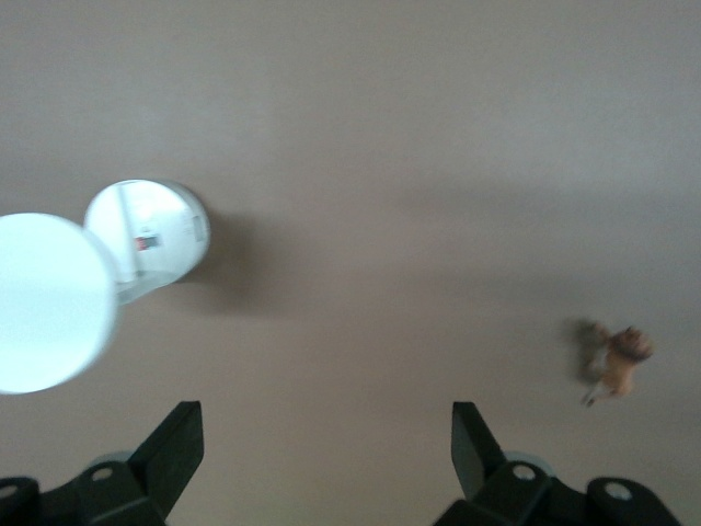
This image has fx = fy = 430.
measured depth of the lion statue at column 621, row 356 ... 47.9 cm.
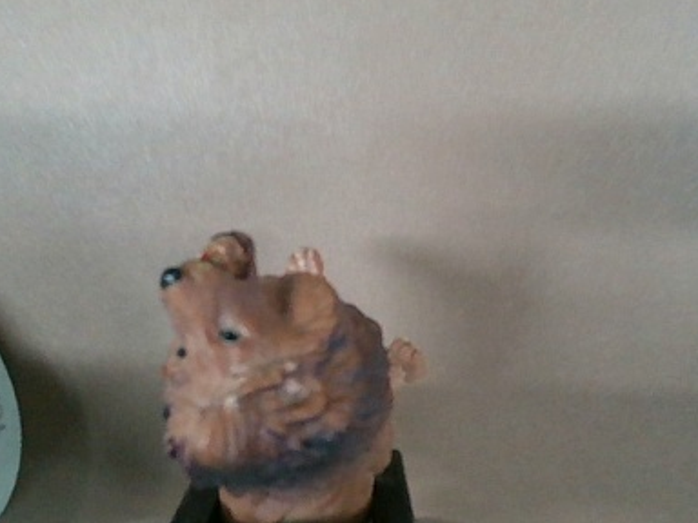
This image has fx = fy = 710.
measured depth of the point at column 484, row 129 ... 19.1 cm.
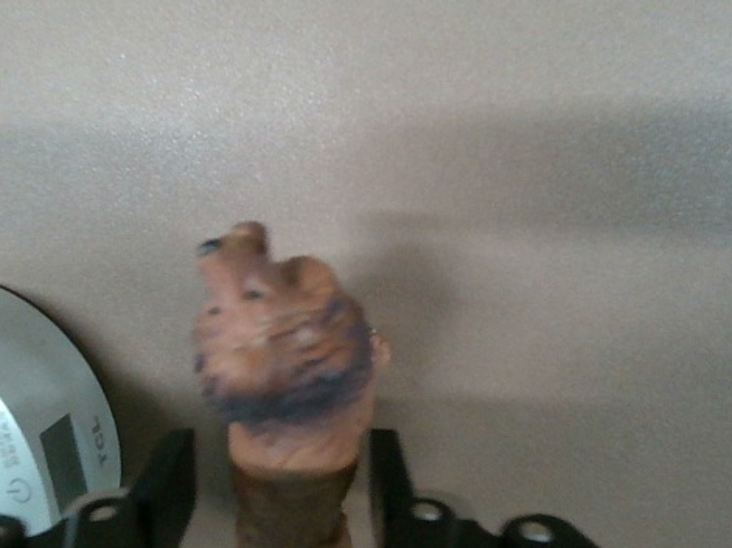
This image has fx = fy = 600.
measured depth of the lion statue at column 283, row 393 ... 10.3 cm.
